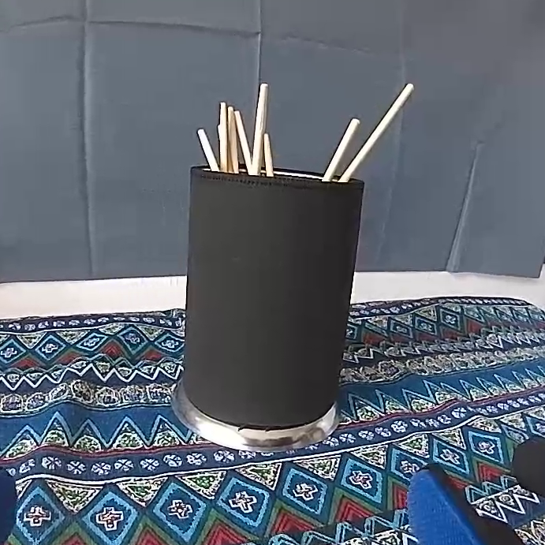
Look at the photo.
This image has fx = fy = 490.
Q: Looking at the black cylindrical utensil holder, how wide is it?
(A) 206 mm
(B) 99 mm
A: (B) 99 mm
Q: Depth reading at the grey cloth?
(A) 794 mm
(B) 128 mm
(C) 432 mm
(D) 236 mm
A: (C) 432 mm
